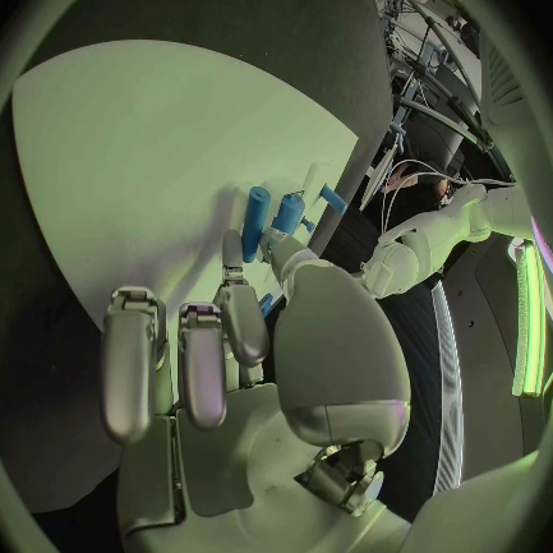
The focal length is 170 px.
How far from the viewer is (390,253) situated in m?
0.32

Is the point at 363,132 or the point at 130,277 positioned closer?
the point at 130,277

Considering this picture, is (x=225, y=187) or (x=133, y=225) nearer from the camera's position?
(x=133, y=225)

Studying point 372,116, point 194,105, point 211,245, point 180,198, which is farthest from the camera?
point 372,116

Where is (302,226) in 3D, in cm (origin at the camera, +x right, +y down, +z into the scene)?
(4.1, -6.4, 27.1)

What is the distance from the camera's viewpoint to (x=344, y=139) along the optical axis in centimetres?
22.2

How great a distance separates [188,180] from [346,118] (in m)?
0.23

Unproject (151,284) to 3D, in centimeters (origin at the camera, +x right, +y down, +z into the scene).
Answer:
(-8.0, 0.3, 9.2)

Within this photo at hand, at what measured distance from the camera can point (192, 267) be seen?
12.1cm

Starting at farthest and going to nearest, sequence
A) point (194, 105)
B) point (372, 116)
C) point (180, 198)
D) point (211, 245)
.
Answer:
point (372, 116) → point (211, 245) → point (180, 198) → point (194, 105)

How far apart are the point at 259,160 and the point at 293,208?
44mm

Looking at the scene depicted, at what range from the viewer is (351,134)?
0.23 meters

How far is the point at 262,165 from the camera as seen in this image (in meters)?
0.12

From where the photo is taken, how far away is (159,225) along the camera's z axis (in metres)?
0.08

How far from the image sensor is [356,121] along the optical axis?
0.23m

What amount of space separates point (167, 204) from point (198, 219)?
25 millimetres

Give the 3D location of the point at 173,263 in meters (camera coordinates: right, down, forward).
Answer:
(-0.068, -0.007, 0.101)

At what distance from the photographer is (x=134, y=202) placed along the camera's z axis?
0.06 meters

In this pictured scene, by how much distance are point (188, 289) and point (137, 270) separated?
0.06 meters

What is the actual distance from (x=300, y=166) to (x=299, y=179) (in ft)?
0.05

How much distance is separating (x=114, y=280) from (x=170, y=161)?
0.191 ft

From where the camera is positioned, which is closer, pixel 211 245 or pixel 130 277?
pixel 130 277

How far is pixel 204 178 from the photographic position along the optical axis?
0.09 m
